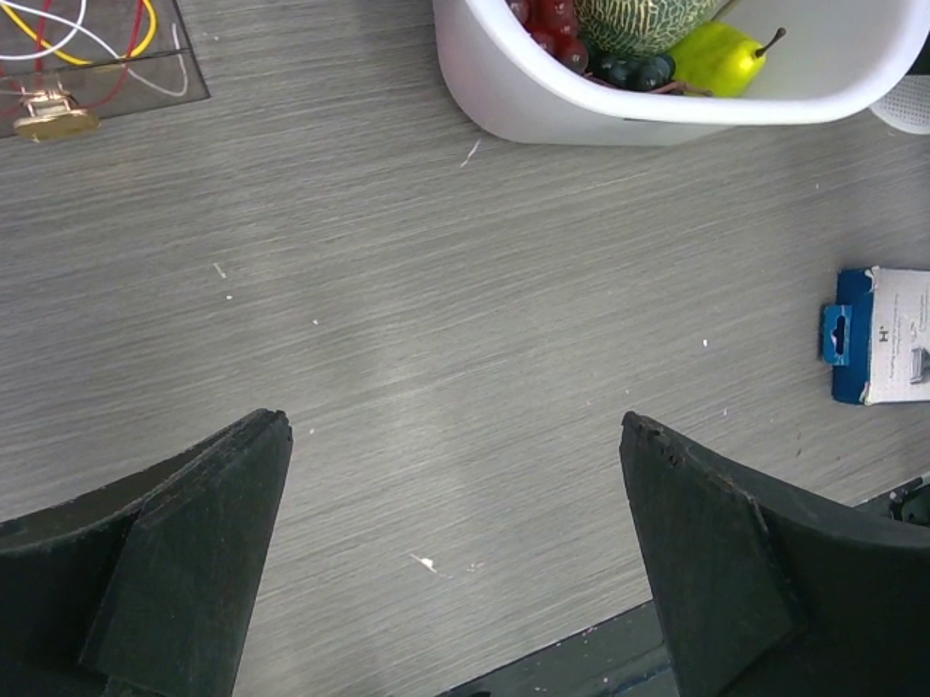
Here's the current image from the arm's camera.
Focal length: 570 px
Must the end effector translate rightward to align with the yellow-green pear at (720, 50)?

Yes.

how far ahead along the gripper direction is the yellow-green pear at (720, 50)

0.295 metres.

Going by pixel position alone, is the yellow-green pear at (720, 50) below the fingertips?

No.

